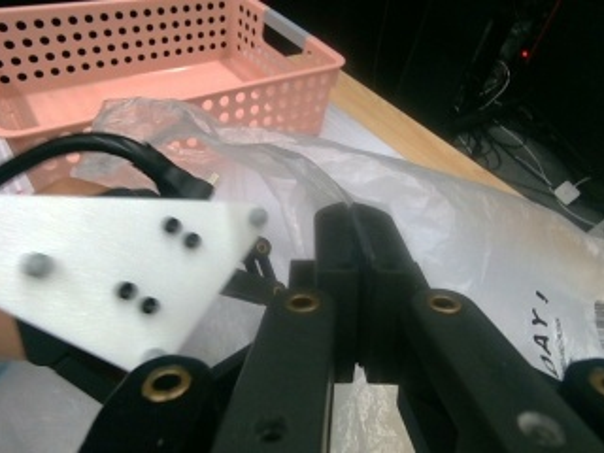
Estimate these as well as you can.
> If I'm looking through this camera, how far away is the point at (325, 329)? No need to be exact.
7 centimetres
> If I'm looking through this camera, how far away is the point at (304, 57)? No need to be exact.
42 centimetres
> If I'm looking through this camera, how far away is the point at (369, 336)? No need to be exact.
8 centimetres
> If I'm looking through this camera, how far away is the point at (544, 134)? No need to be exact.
172 centimetres
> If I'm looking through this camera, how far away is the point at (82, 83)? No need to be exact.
45 centimetres
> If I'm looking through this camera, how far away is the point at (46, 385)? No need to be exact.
24 centimetres
